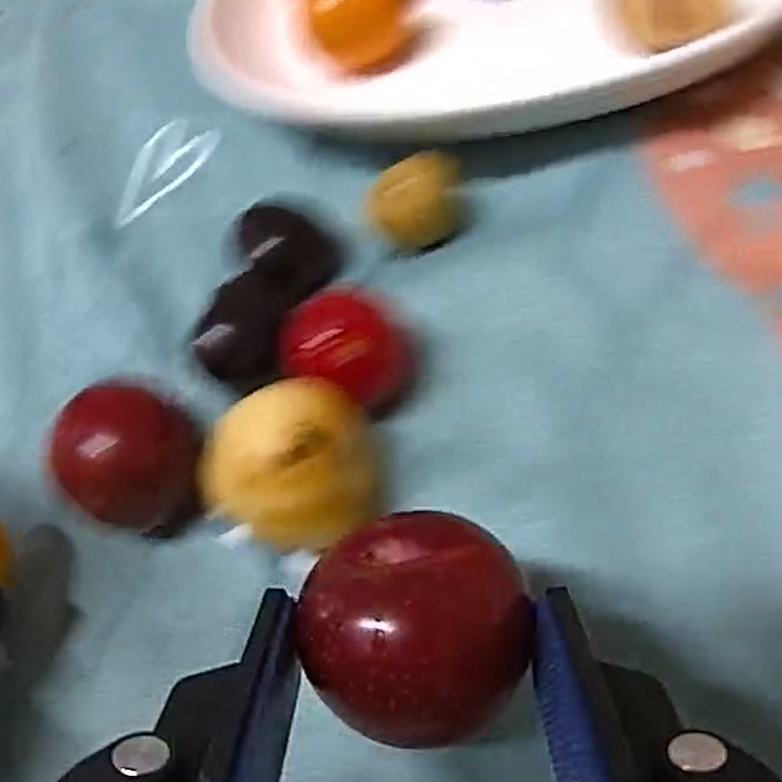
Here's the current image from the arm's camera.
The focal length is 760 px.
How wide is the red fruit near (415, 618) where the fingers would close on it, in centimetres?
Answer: 3.6
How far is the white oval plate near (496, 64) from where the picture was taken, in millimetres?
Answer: 237
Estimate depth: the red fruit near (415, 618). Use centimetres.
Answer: 10.9
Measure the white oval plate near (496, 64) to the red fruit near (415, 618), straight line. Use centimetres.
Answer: 19.8
